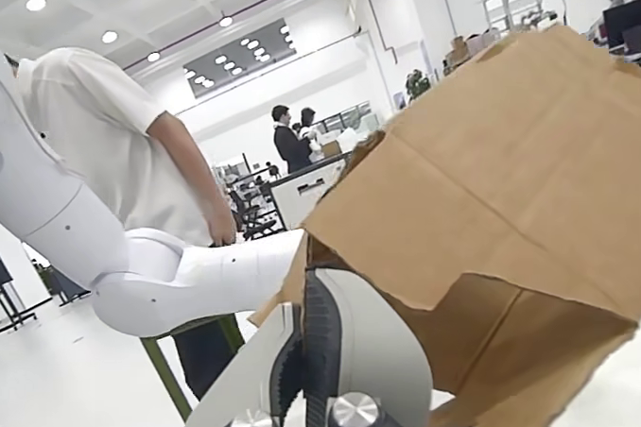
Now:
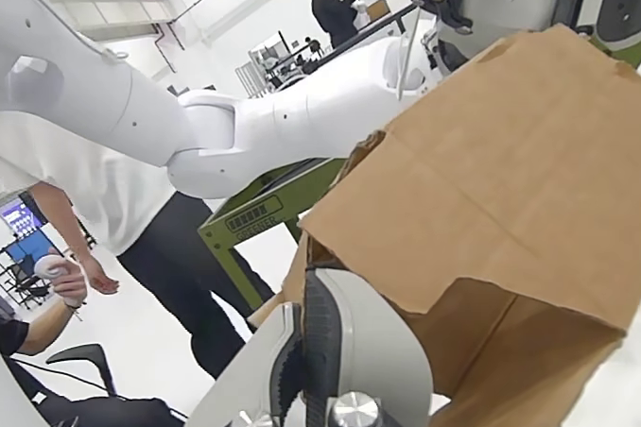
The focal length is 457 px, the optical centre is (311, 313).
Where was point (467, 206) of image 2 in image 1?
moved
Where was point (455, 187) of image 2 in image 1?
moved
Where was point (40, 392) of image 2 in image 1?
out of view
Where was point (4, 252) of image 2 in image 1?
out of view
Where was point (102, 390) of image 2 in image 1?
out of view
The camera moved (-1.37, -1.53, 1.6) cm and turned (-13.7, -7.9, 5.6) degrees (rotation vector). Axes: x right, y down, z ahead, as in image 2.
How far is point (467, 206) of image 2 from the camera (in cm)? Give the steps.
In image 1: it moved, so can't triangulate
Depth: about 12.2 cm
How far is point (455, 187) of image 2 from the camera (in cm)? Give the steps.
In image 1: it moved, so can't triangulate
Depth: about 12.4 cm
